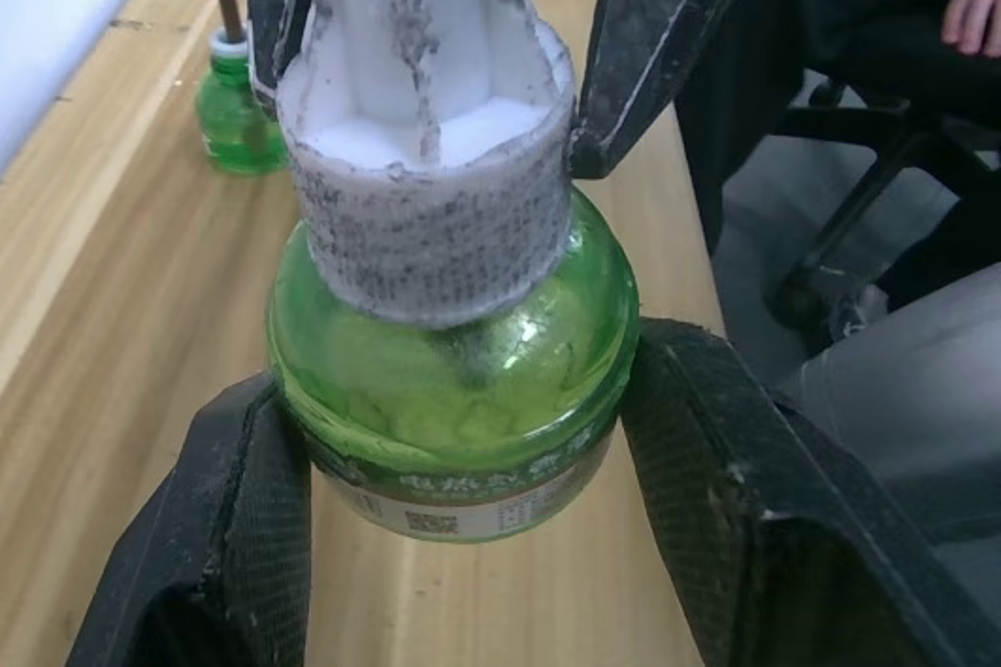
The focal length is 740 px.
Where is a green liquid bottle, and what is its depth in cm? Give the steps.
Position in the image: (459, 434)
Edges: (285, 394), (632, 353)
Size in pixels = √((632 − 285)² + (394 − 353)²) = 349 px
Physical size ≈ 3.8 cm
Distance from the camera = focal length × physical size / size in pixels = 740 × 3.8 / 349 = 8.1 cm
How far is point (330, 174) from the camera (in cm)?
6.2
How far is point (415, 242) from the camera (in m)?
0.063
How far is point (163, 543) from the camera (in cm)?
6.6
